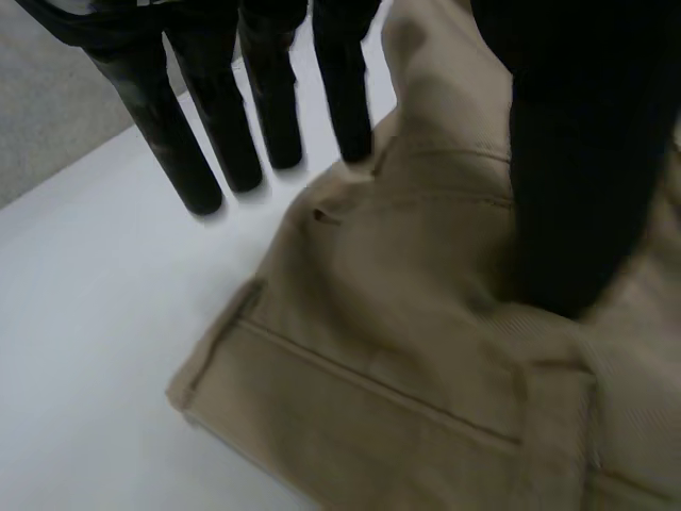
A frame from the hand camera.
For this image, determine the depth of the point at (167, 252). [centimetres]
Around 32.6 centimetres

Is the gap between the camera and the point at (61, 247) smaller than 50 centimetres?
Yes

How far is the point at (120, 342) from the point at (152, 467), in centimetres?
Around 9.4 centimetres

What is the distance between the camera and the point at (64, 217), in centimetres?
Around 41.0 centimetres

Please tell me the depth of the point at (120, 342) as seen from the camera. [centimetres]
Around 27.7 centimetres

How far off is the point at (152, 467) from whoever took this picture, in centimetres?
Around 21.8 centimetres

